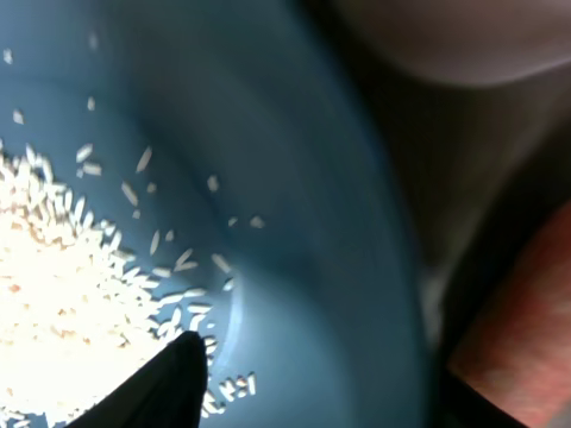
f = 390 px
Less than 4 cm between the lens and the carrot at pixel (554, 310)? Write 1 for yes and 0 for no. 0
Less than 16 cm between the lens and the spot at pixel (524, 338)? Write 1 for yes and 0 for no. 1
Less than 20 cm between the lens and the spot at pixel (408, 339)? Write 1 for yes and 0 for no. 1
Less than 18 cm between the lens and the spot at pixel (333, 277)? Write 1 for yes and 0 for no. 1
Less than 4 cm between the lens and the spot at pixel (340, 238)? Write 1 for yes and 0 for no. 0
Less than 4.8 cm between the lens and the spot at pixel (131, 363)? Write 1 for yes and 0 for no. 0
